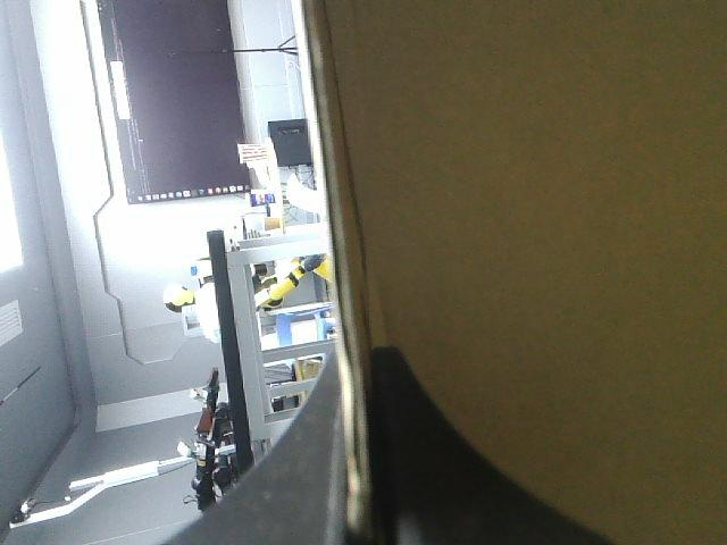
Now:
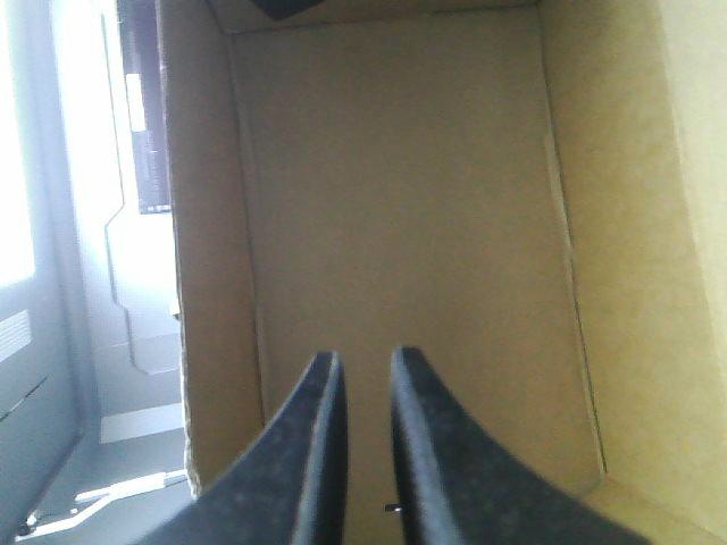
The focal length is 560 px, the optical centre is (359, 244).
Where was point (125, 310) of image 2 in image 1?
[117, 300]
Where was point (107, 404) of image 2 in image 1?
[102, 394]
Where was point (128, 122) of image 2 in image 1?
[114, 111]
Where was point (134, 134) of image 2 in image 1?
[120, 123]
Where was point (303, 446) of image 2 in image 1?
on the gripper
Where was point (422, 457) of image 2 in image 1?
on the gripper
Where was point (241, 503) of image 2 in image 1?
on the gripper
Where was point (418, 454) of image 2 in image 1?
on the gripper
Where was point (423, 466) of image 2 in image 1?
on the gripper
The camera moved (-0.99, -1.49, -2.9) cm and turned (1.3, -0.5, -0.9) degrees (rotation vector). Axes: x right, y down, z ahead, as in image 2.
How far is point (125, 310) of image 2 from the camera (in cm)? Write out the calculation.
Same point in image 1: (117, 300)
Lens distortion: small
Corrected for the turn = (117, 300) rotated by (-1.3, 0.5, 0.9) degrees = (121, 309)
Disparity in x = 121 - 125 = -4 px, too small to triangulate
Estimated depth ≈ 408.2 cm
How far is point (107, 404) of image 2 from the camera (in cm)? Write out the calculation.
Same point in image 1: (102, 394)
Lens distortion: small
Corrected for the turn = (102, 394) rotated by (-1.3, 0.5, 0.9) degrees = (104, 403)
Disparity in x = 104 - 107 = -3 px, too small to triangulate
Estimated depth ≈ 412.5 cm
